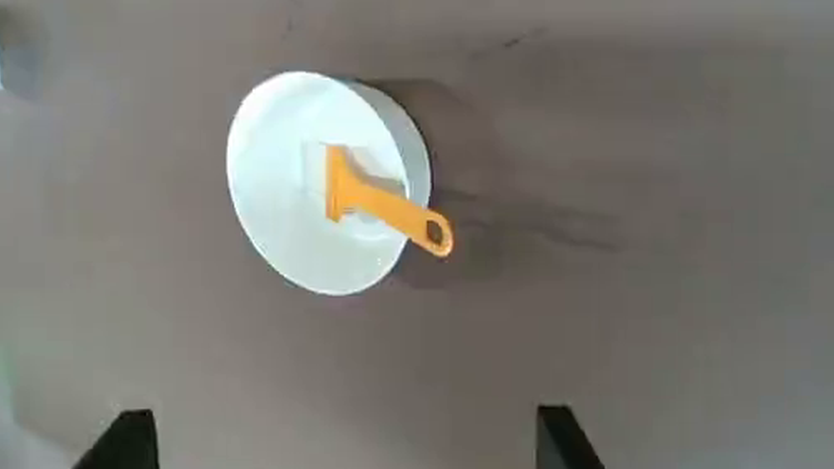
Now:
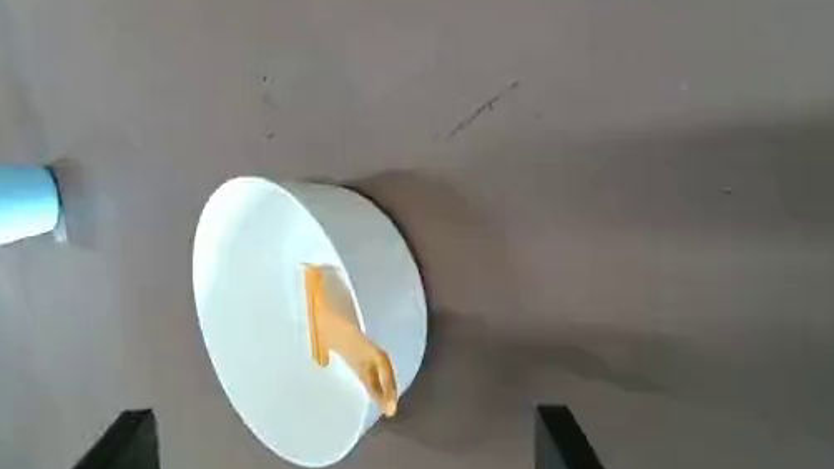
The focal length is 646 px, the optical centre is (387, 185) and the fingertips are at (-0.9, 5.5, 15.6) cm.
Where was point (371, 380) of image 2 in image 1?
[427, 234]
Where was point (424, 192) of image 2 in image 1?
[443, 99]
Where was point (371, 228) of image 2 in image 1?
[405, 124]
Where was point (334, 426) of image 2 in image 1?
[350, 267]
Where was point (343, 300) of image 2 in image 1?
[363, 173]
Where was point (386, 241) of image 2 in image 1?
[411, 133]
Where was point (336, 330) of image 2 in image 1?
[366, 195]
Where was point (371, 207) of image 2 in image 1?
[397, 105]
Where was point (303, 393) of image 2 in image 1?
[318, 240]
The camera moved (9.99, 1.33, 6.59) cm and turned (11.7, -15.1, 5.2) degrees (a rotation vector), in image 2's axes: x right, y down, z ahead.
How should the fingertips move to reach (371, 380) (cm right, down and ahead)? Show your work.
Match in image 1: (427, 234)
Lens distortion: small
With the camera's turn undone = (427, 234) rotated by (-11.7, 15.1, -5.2) degrees = (622, 365)
Parallax in x = 622 - 371 = 251 px
Pixels from centre = 622 - 387 = 235 px
Depth = (focal length * move right - pixels from centre * move ahead) / parallax = (646 * 9.99 - 235 * 6.59) / 251 = (6453.54 - 1548.65) / 251 = 4904.89 / 251 = 19.5 cm
Right of the camera = (x - centre x) * depth / focal length = (371 - 387) * 19.5 / 646 = -0.5 cm
Down from the camera = (y - centre y) * depth / focal length = (380 - 185) * 19.5 / 646 = 5.9 cm
Offset = (right, down, depth) - fingertips = (-0.5, 5.9, 19.5) - (-0.9, 5.5, 15.6) = (0.4, 0.4, 3.9) cm
If I closed now, would that point be between the fingertips? no
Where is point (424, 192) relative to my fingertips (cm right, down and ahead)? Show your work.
Match in image 1: (443, 99)
Lens distortion: small
With the camera's turn undone = (443, 99) rotated by (-11.7, 15.1, -5.2) degrees = (620, 218)
Parallax in x = 620 - 424 = 196 px
Pixels from centre = 620 - 387 = 233 px
Depth = (focal length * move right - pixels from centre * move ahead) / parallax = (646 * 9.99 - 233 * 6.59) / 196 = (6453.54 - 1535.47) / 196 = 4918.07 / 196 = 25.1 cm
Right of the camera = (x - centre x) * depth / focal length = (424 - 387) * 25.1 / 646 = 1.4 cm
Down from the camera = (y - centre y) * depth / focal length = (192 - 185) * 25.1 / 646 = 0.3 cm
Offset = (right, down, depth) - fingertips = (1.4, 0.3, 25.1) - (-0.9, 5.5, 15.6) = (2.3, -5.2, 9.5) cm
If I closed now, would that point be between the fingertips? no
